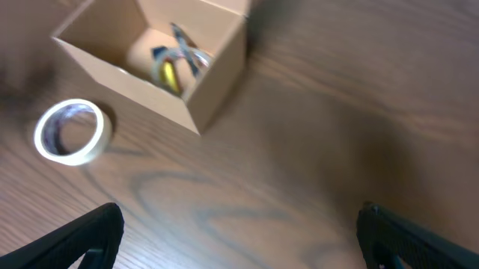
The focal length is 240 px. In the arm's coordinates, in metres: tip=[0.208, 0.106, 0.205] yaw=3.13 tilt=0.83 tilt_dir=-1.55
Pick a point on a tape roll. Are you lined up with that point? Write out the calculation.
Tape roll: pixel (72, 107)
Spot straight below the gripper: (243, 231)
Gap right in the picture ~ -0.250 m
Gap up in the picture ~ 0.164 m
Picture right, in the arm's axes = (cos(yaw), sin(yaw)) = (cos(3.13), sin(3.13)) = (-1.000, 0.012)
Picture up, in the arm's axes = (-sin(yaw), cos(yaw)) = (-0.012, -1.000)
Move = gap right * picture right + gap up * picture up = -0.250 * (-1.000, 0.012) + 0.164 * (-0.012, -1.000) = (0.248, -0.167) m
Goal = tip + move = (0.208, 0.106) + (0.248, -0.167) = (0.456, -0.061) m
Length of the move = sqrt(0.248**2 + (-0.167)**2) = 0.299 m
Lined up (within 0.02 m)? 0.299 >= 0.02, so no
